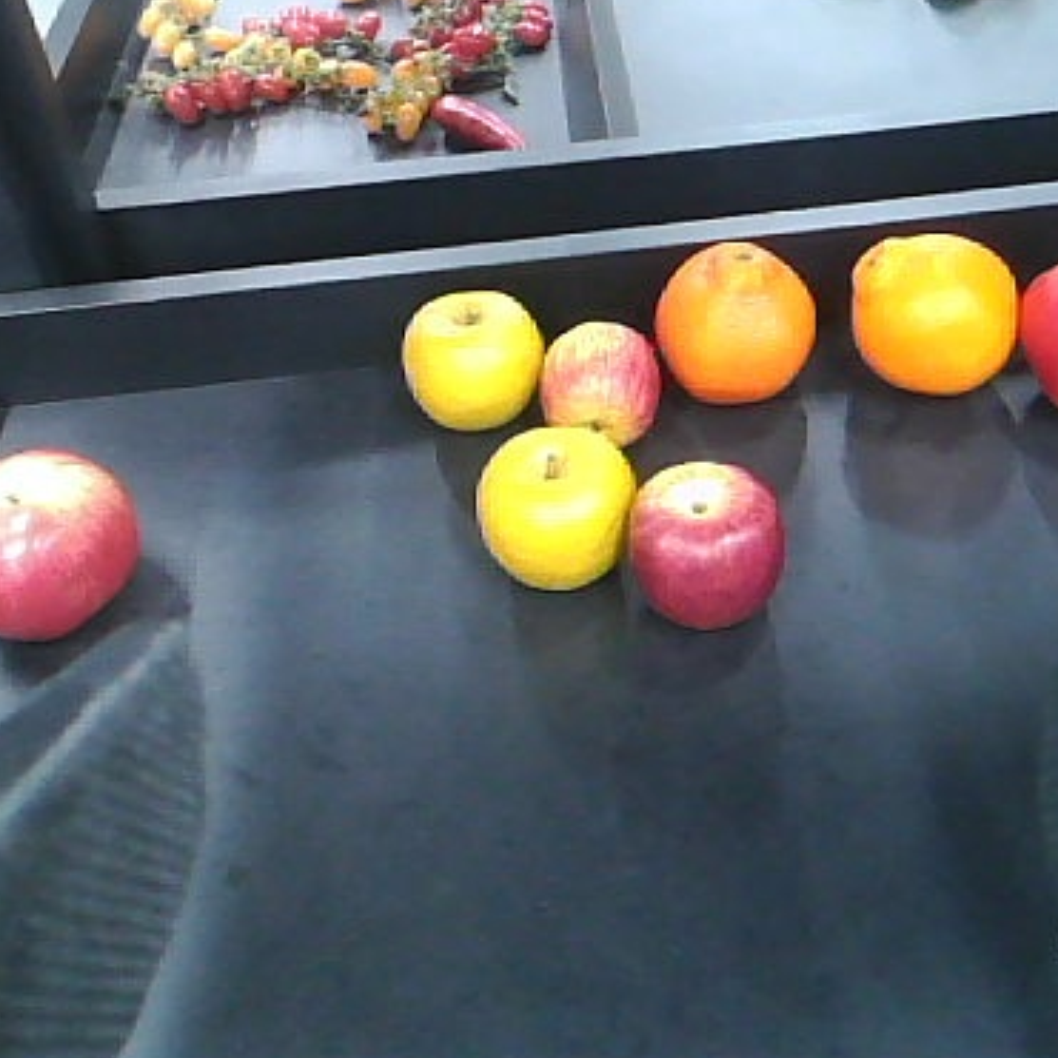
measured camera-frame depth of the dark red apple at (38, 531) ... 26 in
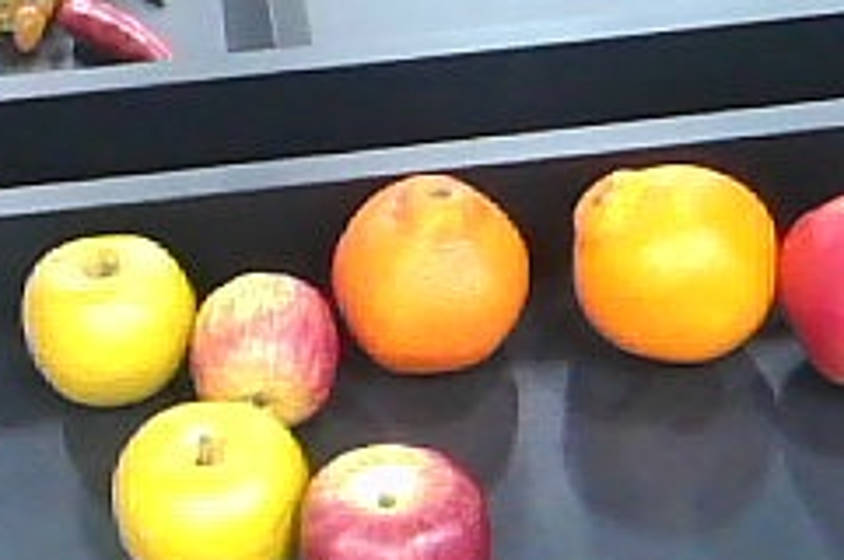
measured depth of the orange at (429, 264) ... 30 in
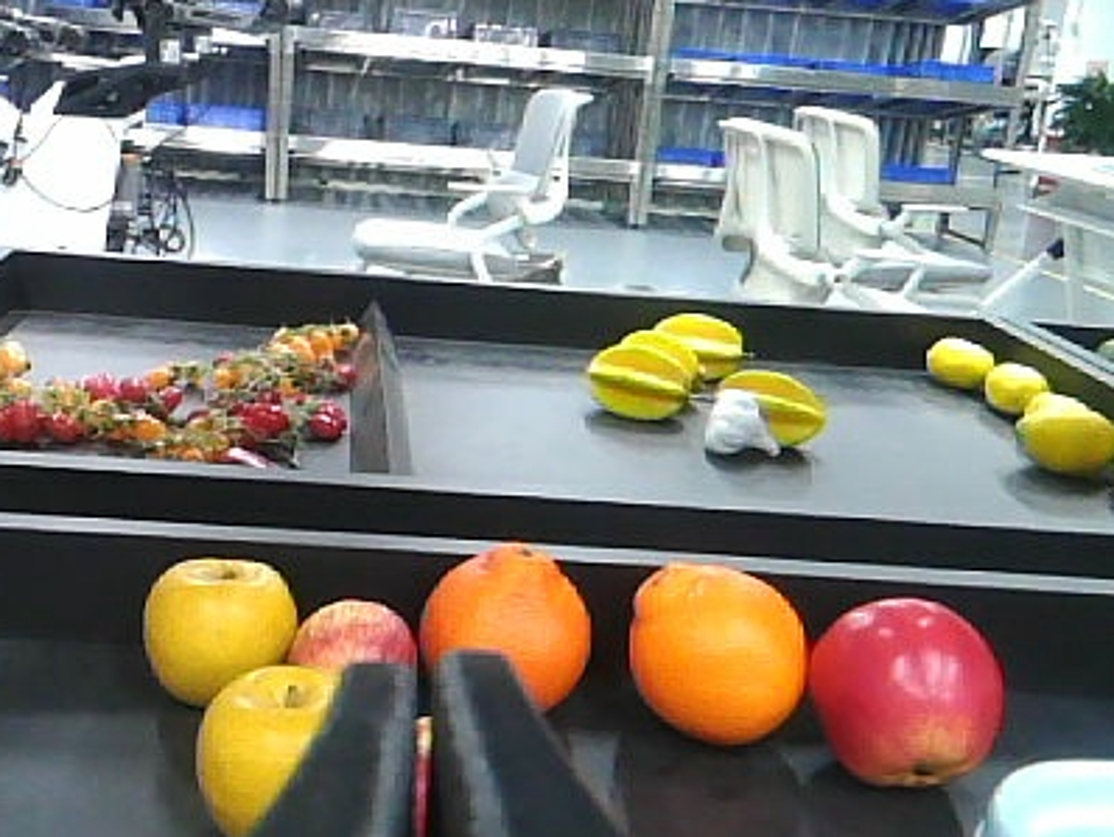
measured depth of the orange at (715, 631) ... 28 in
